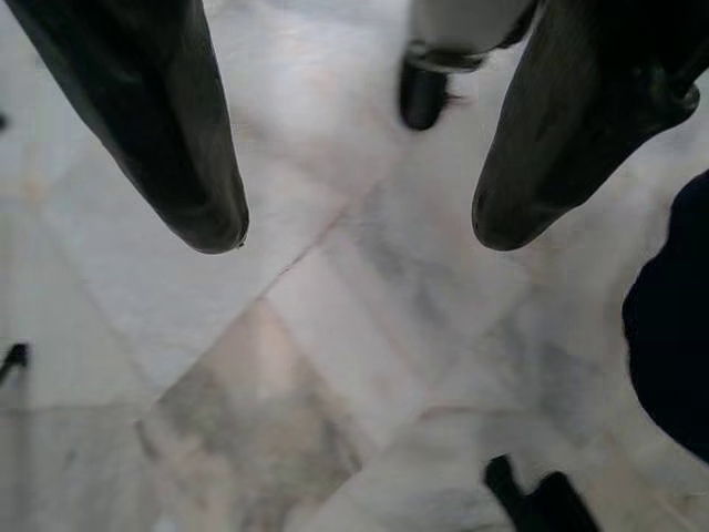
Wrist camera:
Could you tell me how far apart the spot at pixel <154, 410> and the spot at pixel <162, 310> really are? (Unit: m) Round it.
I get 0.16 metres.

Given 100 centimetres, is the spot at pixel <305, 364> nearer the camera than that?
yes

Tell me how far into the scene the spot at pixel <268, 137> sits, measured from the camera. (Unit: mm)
640 millimetres from the camera.

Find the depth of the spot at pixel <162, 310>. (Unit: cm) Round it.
Estimated at 67 centimetres.

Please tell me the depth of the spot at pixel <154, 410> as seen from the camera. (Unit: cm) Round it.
The depth is 70 centimetres.

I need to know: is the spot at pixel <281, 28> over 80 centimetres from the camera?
no

